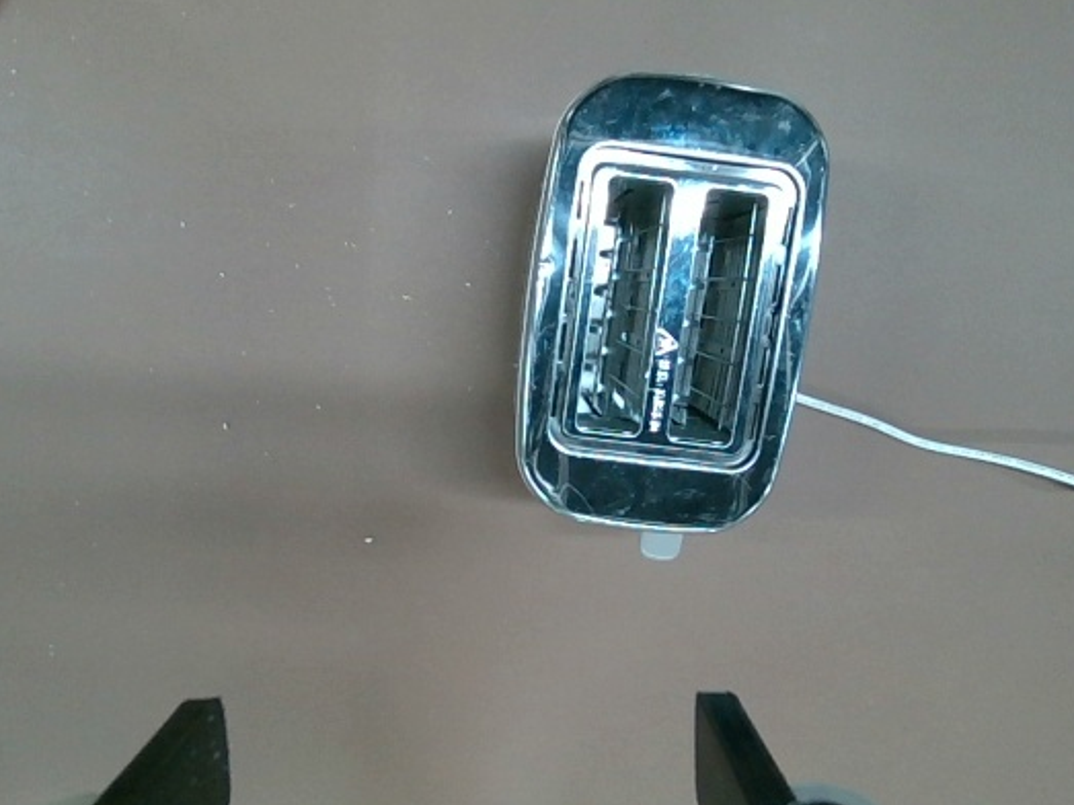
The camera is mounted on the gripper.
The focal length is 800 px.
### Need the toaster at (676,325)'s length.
Looks like 9.6 in.

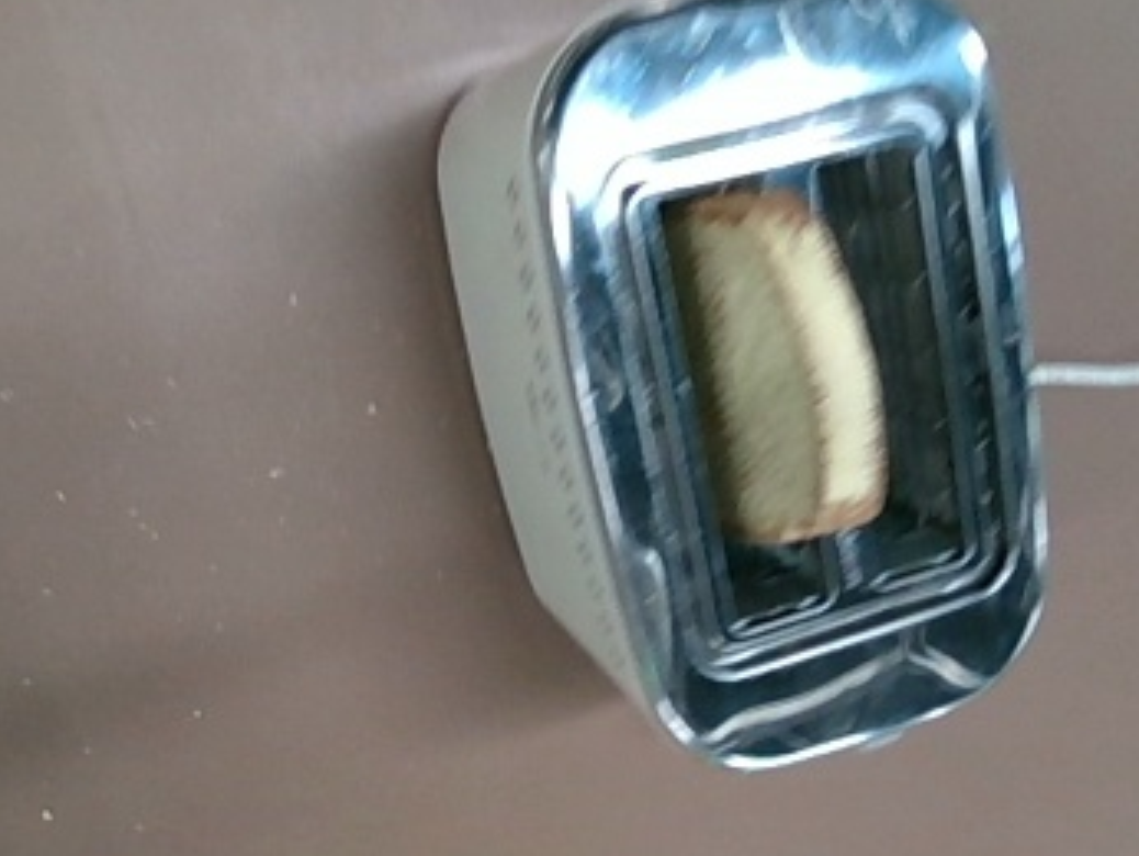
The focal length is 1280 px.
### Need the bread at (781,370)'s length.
Looks like 4.1 in.

